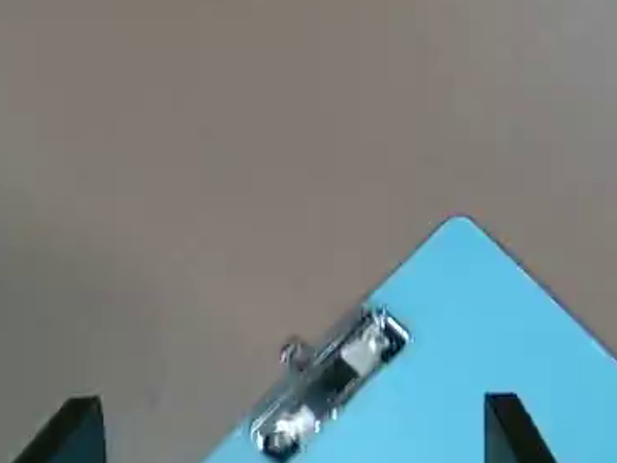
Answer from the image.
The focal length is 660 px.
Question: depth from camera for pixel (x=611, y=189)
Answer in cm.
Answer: It's roughly 29.7 cm from the lens.

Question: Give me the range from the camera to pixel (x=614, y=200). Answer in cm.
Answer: Pixel (x=614, y=200) sits about 29.8 cm away.

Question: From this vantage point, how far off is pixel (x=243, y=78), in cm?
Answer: Looks like 30.4 cm.

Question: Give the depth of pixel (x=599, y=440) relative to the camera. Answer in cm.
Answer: Maybe 32.5 cm.

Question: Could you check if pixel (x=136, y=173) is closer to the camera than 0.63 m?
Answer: Yep.

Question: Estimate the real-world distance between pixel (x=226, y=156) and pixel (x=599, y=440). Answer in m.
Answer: Best guess: 0.229 m.

